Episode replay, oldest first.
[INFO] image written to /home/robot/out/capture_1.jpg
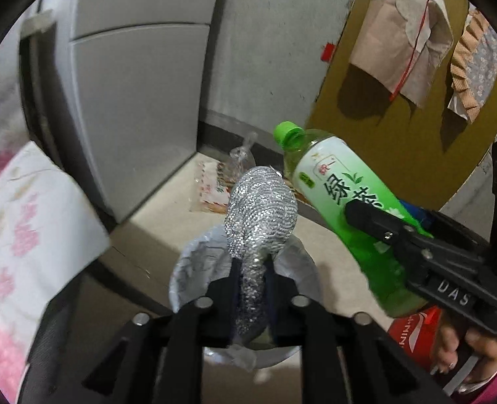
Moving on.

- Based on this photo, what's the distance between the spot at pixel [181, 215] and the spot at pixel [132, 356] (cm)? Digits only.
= 69.6
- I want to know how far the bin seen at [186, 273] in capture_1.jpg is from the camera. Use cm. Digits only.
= 33.2
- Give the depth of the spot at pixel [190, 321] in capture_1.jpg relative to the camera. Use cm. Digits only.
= 6.0
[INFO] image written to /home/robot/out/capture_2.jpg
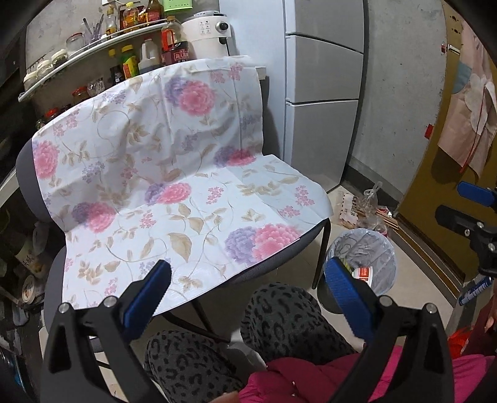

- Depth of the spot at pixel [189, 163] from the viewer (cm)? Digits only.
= 56.6
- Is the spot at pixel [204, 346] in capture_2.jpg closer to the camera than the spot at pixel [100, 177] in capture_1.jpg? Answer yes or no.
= Yes.
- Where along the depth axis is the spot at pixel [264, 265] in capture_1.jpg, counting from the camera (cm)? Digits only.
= 10.2
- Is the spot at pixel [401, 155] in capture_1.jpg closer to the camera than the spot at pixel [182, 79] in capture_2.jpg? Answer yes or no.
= No.
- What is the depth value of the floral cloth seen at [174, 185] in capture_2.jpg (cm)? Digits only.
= 54.8
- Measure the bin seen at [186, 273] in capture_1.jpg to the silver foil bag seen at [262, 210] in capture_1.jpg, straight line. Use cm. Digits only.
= 26.8
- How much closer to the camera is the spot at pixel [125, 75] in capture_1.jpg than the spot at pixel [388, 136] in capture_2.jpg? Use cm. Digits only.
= 42.9
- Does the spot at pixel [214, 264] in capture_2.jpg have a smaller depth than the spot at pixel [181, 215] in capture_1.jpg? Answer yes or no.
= Yes.
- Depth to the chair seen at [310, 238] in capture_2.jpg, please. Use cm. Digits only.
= 40.2
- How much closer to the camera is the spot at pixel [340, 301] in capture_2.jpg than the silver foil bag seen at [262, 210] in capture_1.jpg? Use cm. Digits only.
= 3.7
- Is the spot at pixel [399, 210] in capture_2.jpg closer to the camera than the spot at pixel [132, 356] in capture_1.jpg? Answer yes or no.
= No.
